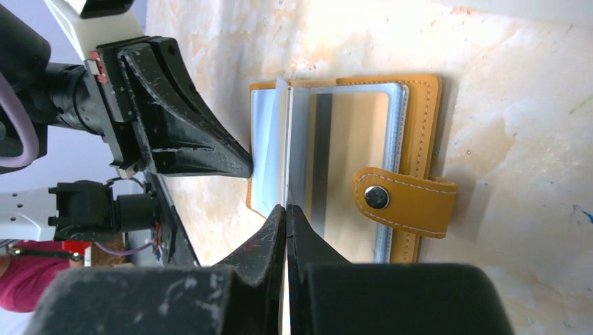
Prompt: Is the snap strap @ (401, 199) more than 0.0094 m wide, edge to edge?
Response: yes

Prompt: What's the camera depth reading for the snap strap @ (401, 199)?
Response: 0.120 m

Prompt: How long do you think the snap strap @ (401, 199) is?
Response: 0.039 m

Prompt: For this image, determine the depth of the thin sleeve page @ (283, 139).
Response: 0.182 m

